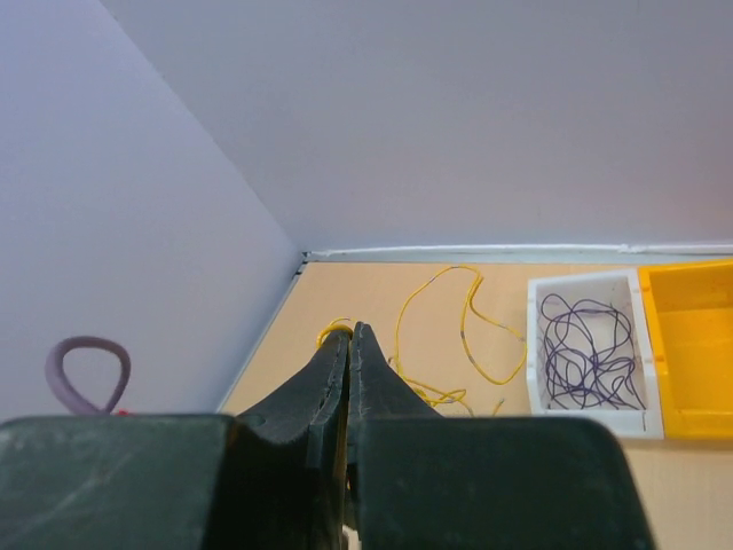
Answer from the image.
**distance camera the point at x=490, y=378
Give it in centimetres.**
58.5

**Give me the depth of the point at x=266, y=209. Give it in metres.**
0.913

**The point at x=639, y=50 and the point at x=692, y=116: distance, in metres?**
0.095

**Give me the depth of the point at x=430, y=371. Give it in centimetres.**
63.1

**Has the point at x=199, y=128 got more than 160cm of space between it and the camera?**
No

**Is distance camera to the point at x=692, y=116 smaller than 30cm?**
No

